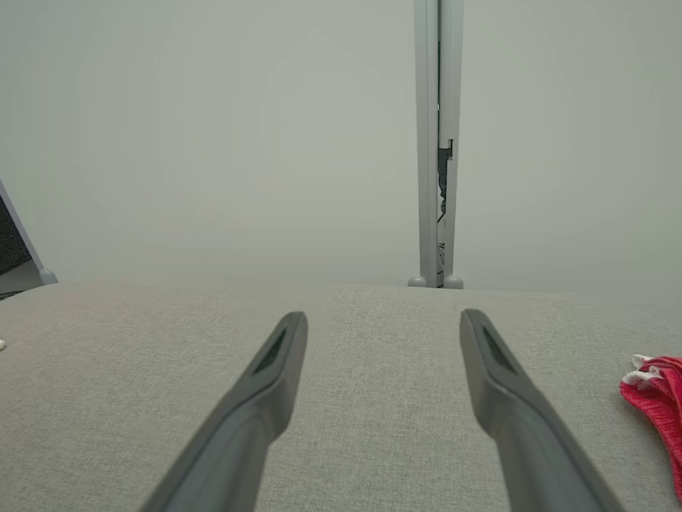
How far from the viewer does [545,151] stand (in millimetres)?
622

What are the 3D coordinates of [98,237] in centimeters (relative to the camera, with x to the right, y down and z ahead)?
(-57.6, -4.1, 96.0)

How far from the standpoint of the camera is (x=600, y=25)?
0.54 m

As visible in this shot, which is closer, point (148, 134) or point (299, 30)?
point (299, 30)

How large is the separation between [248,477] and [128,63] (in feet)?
2.92

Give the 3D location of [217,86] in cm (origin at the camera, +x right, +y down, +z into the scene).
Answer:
(-22.2, -30.7, 73.8)

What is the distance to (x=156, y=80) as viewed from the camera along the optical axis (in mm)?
766

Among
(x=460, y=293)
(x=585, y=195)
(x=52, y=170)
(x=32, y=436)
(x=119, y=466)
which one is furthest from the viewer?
(x=52, y=170)

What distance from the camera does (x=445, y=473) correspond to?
8.75 inches

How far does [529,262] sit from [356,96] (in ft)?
1.45

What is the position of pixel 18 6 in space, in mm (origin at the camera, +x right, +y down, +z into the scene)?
(-605, -468, 776)

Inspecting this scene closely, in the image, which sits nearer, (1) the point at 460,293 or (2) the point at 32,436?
(2) the point at 32,436

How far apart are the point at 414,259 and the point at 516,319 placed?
396 mm

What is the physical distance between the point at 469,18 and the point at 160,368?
63.5cm

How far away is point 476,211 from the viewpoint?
0.70 meters

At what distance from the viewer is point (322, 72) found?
0.68 m

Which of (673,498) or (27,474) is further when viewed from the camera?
(27,474)

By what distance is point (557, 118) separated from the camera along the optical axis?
23.57 inches

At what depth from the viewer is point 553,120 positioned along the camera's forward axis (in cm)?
60.2

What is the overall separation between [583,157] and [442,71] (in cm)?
27.4

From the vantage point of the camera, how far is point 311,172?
753 millimetres

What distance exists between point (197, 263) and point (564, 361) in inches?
31.66

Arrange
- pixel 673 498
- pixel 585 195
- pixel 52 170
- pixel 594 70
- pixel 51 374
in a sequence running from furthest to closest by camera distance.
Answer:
pixel 52 170
pixel 585 195
pixel 594 70
pixel 51 374
pixel 673 498
